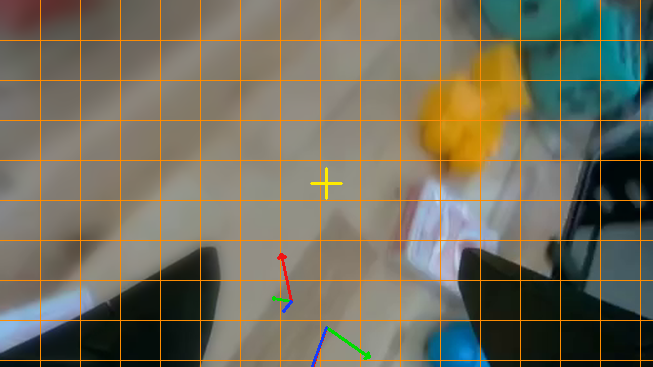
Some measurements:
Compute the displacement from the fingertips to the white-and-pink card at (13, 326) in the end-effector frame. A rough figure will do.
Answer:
Left by 122 mm, then down by 45 mm, then forward by 35 mm
